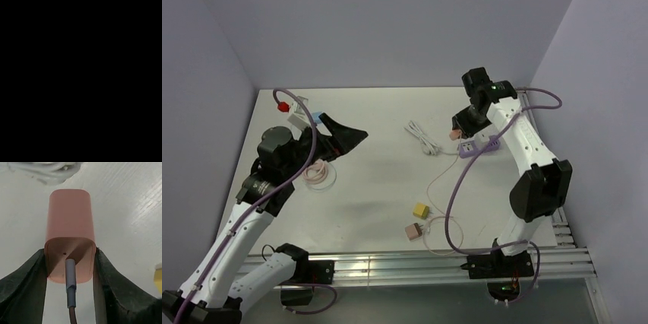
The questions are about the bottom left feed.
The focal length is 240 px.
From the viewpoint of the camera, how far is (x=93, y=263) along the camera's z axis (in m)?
0.142

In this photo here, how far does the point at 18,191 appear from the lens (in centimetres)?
37.6

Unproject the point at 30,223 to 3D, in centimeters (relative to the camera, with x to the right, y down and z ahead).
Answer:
(-8.7, -3.4, 41.3)

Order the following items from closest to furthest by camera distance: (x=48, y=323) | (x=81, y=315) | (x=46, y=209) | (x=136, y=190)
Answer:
(x=136, y=190) → (x=46, y=209) → (x=81, y=315) → (x=48, y=323)

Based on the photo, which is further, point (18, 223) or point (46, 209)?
point (18, 223)

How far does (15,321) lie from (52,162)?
0.750ft

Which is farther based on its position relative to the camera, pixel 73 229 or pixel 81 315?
pixel 81 315

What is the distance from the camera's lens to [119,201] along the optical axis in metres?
0.331

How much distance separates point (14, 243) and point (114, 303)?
41.0 cm

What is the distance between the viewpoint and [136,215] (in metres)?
0.337

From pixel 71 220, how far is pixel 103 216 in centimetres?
22.2

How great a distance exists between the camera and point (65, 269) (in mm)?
140

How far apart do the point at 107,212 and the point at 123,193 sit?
0.133 feet

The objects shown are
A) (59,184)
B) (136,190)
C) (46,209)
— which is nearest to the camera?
(136,190)

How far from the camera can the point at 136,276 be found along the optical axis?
1.361 feet

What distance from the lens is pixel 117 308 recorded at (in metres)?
0.071

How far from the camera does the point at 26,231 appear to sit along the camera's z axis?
430mm

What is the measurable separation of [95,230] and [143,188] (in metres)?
0.104

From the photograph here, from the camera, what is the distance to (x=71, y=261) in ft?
0.456

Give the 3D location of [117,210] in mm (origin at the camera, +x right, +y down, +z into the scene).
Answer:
(51, -46, 342)

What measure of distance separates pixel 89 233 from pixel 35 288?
0.134 ft

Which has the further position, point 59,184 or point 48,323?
point 48,323

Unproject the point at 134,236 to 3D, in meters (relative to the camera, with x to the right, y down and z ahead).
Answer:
(0.079, -0.009, 0.362)
